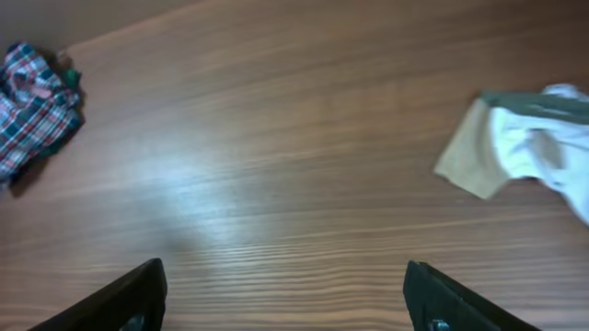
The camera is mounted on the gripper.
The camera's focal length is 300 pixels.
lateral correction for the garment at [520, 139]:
Right.
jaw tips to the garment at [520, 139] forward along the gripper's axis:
0.287m.
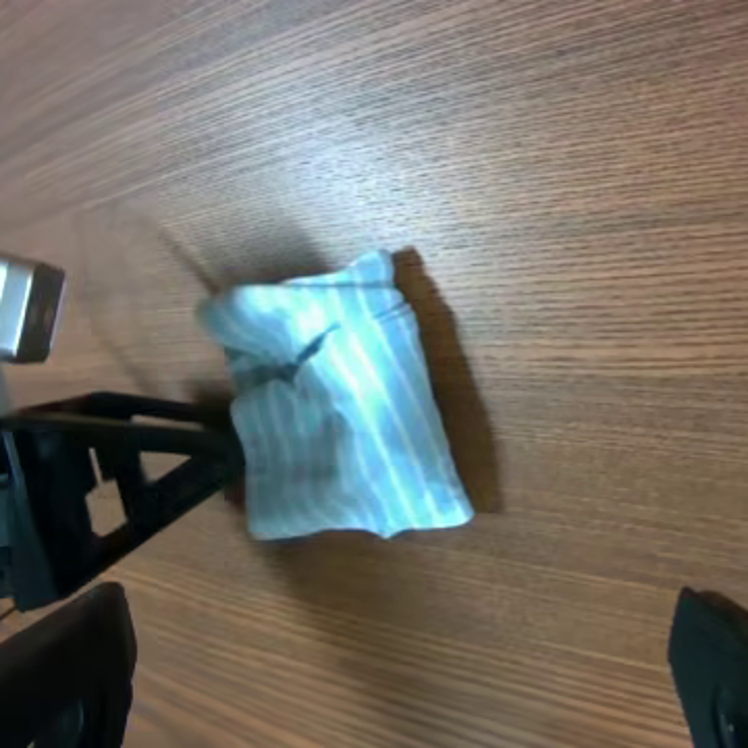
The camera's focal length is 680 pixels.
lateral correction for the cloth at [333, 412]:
Left.
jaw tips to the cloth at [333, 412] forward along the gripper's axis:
0.186m.
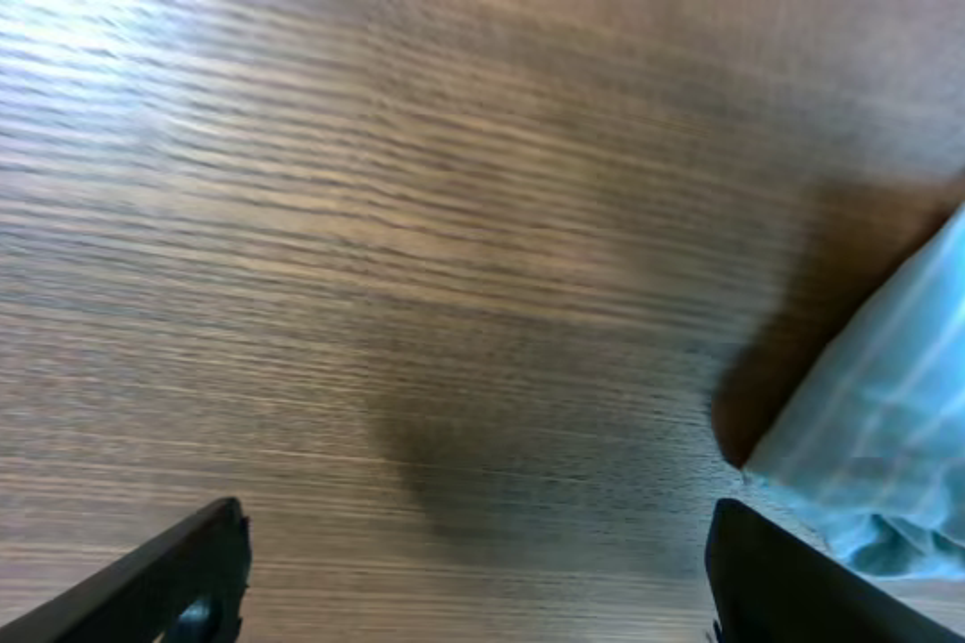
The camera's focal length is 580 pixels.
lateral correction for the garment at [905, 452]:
Right.
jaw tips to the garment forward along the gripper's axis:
0.045m.
